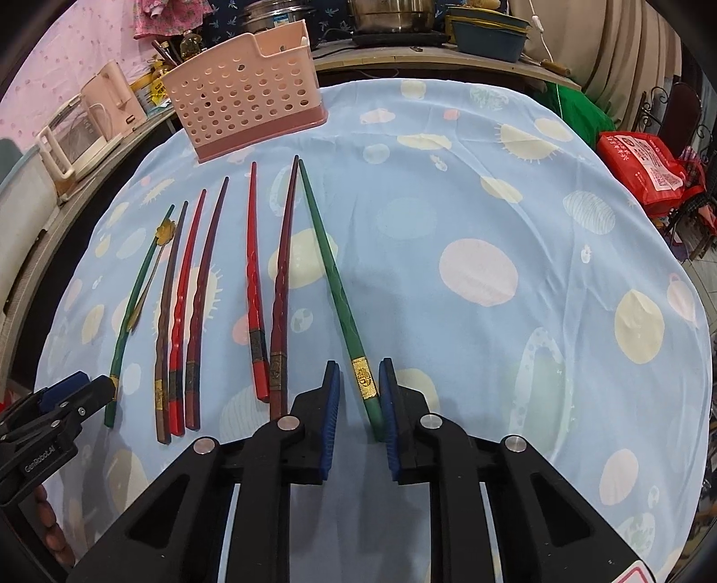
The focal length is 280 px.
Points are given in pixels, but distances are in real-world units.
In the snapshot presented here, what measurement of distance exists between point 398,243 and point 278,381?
0.345 ft

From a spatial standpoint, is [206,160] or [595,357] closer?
[595,357]

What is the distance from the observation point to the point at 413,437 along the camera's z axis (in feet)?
0.248

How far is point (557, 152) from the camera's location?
18.1 centimetres

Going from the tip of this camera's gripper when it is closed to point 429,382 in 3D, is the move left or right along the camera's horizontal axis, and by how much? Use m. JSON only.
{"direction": "right", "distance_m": 0.030}

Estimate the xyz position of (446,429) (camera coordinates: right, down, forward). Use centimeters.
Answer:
(2.6, 3.8, 7.4)

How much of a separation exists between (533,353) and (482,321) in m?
0.031

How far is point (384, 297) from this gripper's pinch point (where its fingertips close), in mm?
44

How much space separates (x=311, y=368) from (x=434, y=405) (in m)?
0.062

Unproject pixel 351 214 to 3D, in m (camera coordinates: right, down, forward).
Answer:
(-0.006, -0.061, 0.187)

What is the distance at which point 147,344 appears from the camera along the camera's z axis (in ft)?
0.516

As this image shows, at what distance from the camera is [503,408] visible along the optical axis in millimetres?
108

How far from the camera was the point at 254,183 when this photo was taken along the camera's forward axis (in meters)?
0.230

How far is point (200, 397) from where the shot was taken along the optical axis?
0.133 metres

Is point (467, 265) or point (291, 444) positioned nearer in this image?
point (291, 444)

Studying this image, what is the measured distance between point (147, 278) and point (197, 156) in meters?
0.241

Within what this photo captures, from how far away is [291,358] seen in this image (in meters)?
0.138

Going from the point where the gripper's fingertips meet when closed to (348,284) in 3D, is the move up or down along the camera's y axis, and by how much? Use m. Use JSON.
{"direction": "up", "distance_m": 0.046}

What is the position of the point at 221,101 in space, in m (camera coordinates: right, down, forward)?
(-0.166, -0.239, 0.236)

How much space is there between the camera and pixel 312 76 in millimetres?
239

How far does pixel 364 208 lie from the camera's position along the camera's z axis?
187mm

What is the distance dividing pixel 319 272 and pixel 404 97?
0.938 feet

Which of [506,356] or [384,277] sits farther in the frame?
[384,277]

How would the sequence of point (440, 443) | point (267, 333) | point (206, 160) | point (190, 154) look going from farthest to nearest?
point (190, 154) > point (206, 160) > point (267, 333) > point (440, 443)

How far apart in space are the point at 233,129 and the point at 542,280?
1.178 feet

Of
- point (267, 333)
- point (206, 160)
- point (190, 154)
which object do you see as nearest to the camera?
point (267, 333)

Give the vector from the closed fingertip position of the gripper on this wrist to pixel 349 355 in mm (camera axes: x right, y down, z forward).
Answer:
(-7, -10, 5)
